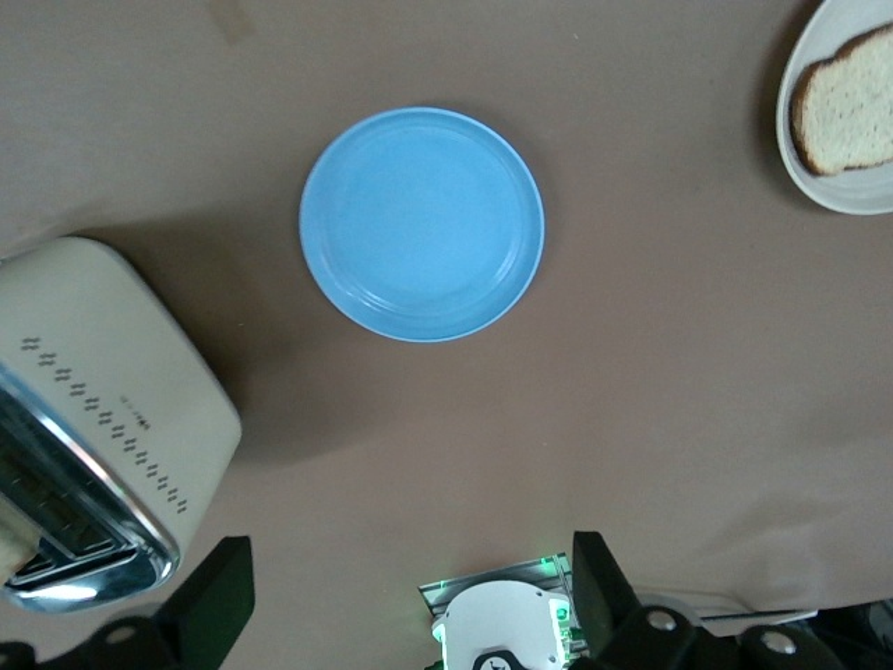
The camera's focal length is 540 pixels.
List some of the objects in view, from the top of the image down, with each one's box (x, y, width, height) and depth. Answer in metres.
1. bread slice: [791, 24, 102, 152]; 0.410 m
2. blue plate: [300, 107, 244, 235]; 0.453 m
3. white toaster: [0, 237, 240, 376]; 0.378 m

